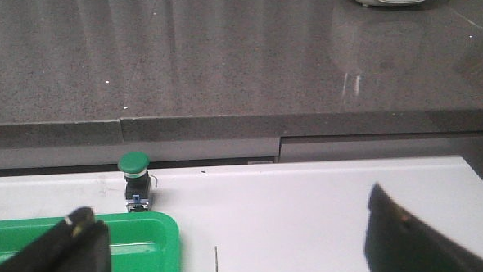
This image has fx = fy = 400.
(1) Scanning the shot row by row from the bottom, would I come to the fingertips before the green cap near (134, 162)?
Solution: Yes.
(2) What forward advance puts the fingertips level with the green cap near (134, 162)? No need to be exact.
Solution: About 36 centimeters along the axis.
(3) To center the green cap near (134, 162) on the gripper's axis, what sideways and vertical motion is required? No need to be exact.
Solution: Go 12 centimeters to the left and 15 centimeters down.
